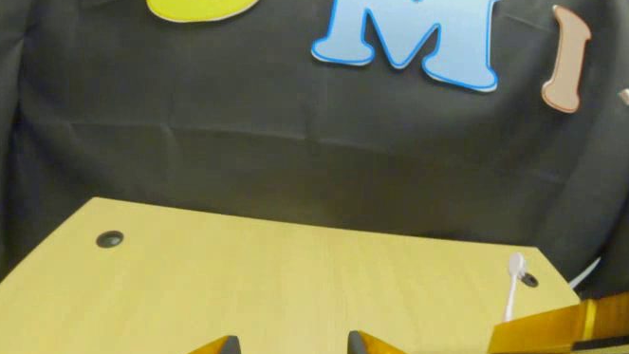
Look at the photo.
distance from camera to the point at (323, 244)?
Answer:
approximately 0.614 meters
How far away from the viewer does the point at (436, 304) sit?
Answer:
approximately 0.461 meters
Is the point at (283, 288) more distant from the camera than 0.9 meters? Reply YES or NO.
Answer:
NO
